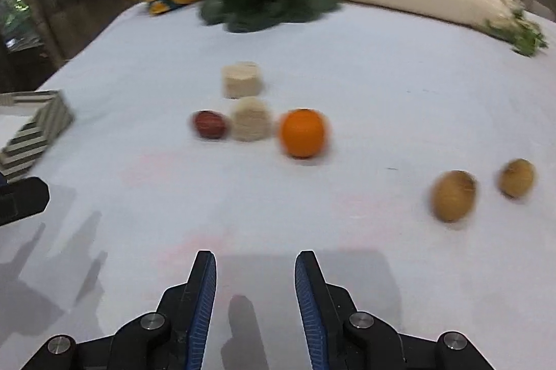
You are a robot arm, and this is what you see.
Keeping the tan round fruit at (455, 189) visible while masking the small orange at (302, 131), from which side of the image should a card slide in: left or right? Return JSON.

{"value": "left"}

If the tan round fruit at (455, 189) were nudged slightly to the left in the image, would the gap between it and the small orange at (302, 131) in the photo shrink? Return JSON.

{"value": "yes"}

